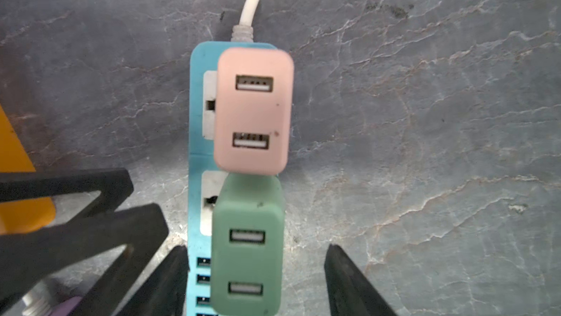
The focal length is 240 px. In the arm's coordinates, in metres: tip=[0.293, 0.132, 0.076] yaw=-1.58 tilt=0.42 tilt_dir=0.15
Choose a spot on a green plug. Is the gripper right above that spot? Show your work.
Green plug: at (248, 215)
Where the gripper would land: (252, 259)
Error right in the picture ≈ 0.000 m
Error up in the picture ≈ 0.022 m
Picture right, in the arm's axes = (cos(yaw), sin(yaw)) = (cos(-1.58), sin(-1.58)) = (-0.009, -1.000)
Picture up, in the arm's axes = (-sin(yaw), cos(yaw)) = (1.000, -0.009)
Move = error right × picture right + error up × picture up = 0.000 × (-0.009, -1.000) + 0.022 × (1.000, -0.009) = (0.022, 0.000) m
Goal = tip + move = (0.293, 0.132) + (0.022, 0.000) = (0.315, 0.132) m
Length of the move = √(0.022² + 0.000²) = 0.022 m
Lined up (within 0.02 m)? 0.022 ≥ 0.02, so no
